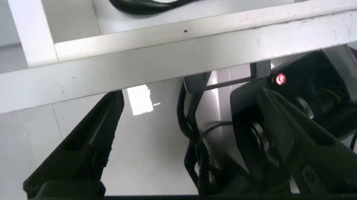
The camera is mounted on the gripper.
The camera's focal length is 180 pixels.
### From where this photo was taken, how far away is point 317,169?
0.074 metres

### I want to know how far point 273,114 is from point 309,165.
0.036 metres

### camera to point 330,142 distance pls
0.080 metres

